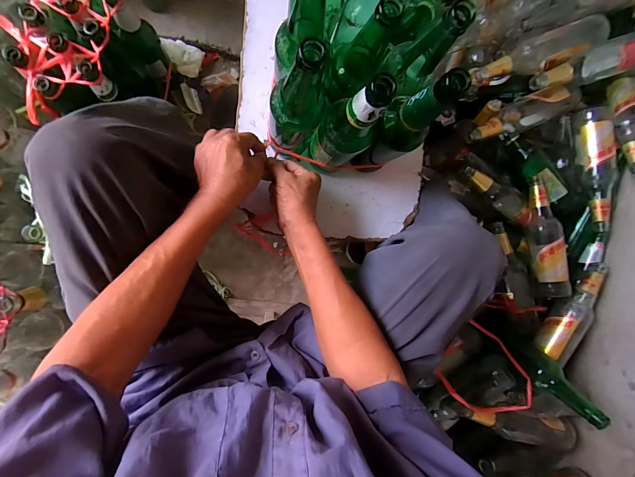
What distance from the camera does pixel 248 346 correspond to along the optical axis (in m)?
0.404

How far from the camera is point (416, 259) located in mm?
399

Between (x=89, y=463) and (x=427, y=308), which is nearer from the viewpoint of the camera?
(x=89, y=463)

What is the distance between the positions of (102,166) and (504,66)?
729 millimetres

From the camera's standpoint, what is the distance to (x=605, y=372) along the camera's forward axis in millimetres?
663

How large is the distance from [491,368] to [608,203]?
40.8cm

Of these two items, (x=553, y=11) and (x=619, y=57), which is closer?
(x=619, y=57)

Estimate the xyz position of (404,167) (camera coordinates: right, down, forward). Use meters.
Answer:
(0.153, -0.125, 0.564)

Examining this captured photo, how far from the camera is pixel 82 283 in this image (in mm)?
345

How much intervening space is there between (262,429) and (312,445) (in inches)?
2.21

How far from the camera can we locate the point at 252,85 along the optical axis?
0.523 m

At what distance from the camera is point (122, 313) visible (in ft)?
1.009

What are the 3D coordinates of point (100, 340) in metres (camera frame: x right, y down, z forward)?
(-0.196, 0.092, 0.290)

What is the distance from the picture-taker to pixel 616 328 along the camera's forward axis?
25.37 inches

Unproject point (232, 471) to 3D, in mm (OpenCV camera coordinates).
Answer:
(-59, 160, 221)

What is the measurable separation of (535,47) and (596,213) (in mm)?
367

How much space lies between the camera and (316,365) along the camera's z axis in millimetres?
421

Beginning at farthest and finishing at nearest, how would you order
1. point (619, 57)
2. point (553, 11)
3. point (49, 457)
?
point (553, 11) → point (619, 57) → point (49, 457)

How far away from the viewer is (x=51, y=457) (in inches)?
8.36

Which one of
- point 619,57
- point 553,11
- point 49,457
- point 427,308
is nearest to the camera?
point 49,457

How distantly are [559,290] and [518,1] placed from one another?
24.81 inches

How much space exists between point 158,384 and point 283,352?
0.498ft

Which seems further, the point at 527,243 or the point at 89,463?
the point at 527,243
